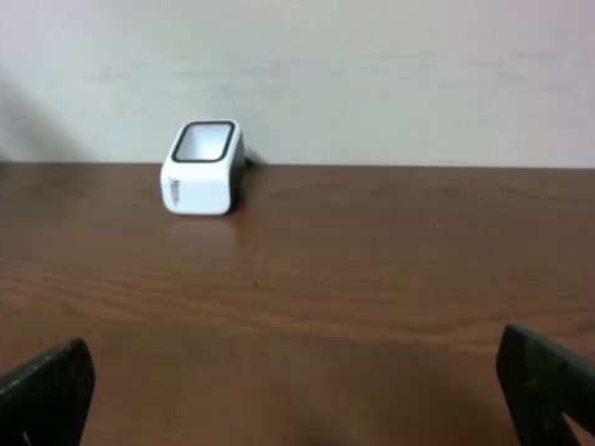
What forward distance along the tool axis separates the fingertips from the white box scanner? 15.1 in
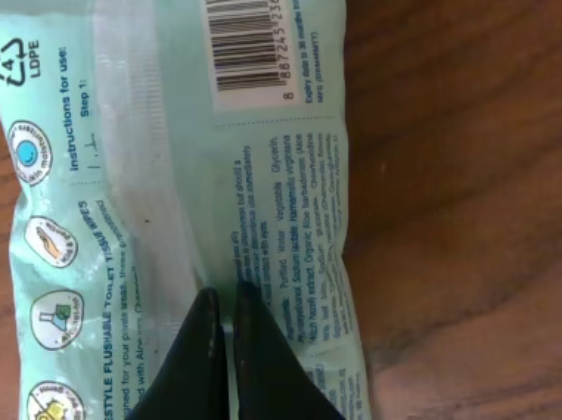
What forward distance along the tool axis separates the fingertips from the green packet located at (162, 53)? 0.6 in
